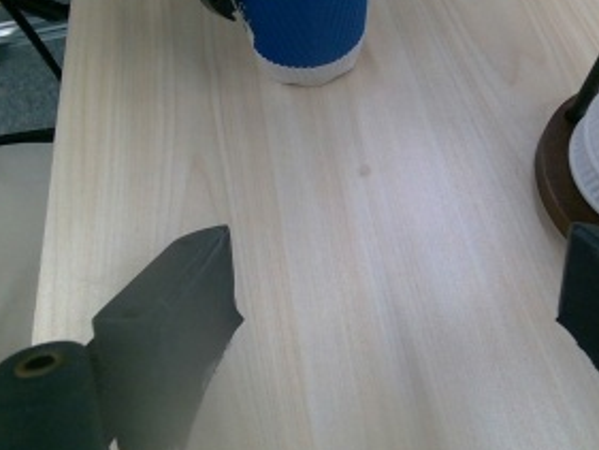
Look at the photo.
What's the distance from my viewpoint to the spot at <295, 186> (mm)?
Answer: Around 218 mm.
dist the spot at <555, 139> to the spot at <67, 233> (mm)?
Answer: About 225 mm.
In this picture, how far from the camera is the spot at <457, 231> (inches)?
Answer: Approximately 7.7 in.
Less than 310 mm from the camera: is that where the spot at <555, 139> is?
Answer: Yes
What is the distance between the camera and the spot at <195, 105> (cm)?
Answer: Roughly 25.0 cm from the viewpoint.
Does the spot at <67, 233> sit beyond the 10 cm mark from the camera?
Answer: Yes
